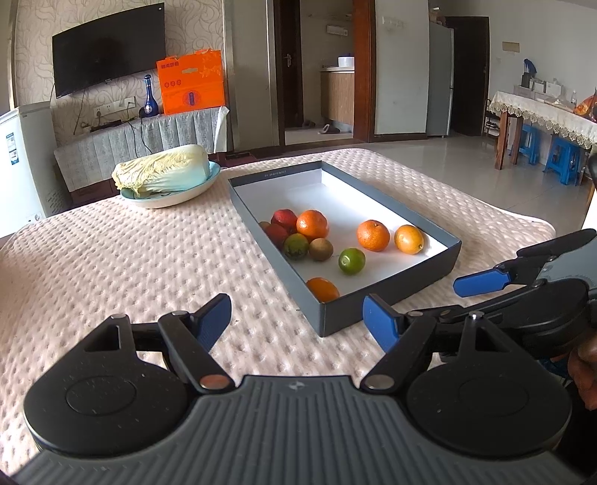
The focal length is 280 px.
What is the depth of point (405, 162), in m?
2.283
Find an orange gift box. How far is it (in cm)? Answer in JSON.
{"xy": [192, 84], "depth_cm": 147.3}
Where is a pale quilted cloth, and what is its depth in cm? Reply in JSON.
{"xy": [131, 269], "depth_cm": 30.7}
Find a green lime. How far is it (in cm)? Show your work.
Location: (352, 261)
Endpoints: (341, 271), (361, 251)
Apparent size = √((361 - 341)² + (271 - 251)²) = 28 px
Physical size ≈ 2.9 cm
Distance = focal length × physical size / apparent size = 280 × 2.9 / 28 = 29.0 cm
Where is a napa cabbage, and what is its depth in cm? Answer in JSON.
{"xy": [164, 170], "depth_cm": 45.6}
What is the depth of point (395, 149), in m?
2.641
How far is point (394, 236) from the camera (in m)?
0.317
